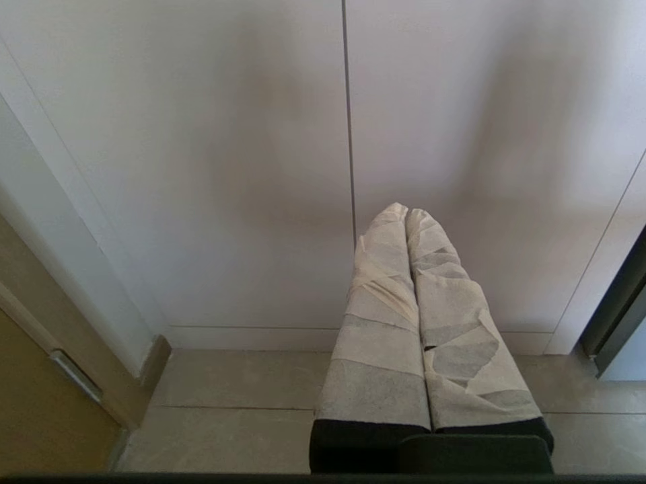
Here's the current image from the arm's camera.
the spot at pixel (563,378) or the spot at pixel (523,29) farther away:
the spot at pixel (563,378)
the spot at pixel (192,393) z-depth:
108.4 centimeters
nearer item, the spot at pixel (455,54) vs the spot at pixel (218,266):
the spot at pixel (455,54)
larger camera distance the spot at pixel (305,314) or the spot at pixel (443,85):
the spot at pixel (305,314)
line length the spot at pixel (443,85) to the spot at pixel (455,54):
4.4 centimeters
